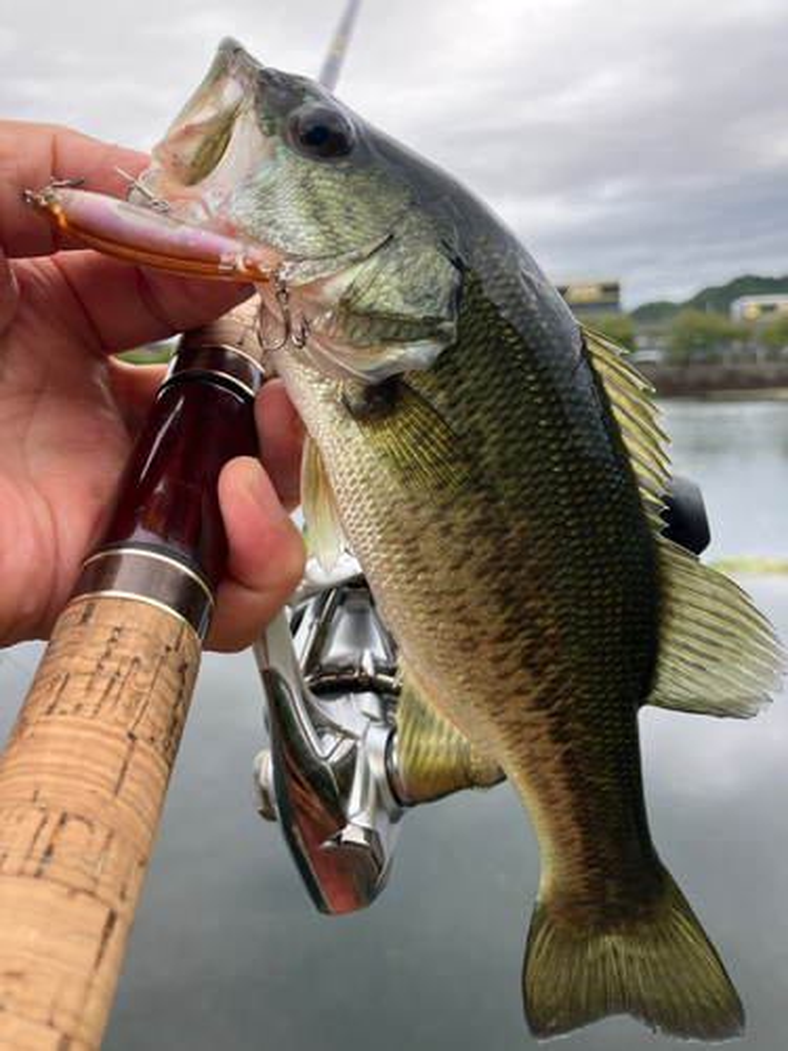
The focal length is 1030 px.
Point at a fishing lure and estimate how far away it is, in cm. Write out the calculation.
Pixel: (150, 236)
Edge pixels: (24, 198), (274, 272)
Span in the image = sqrt((274 - 24)**2 + (272 - 198)**2) = 261 px
Real span ~ 5.3 cm
Distance = focal length * real span / span in the image = 1030 * 5.3 / 261 = 20.9 cm
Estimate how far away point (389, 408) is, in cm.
24.3
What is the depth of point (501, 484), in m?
0.243
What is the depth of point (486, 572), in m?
0.245
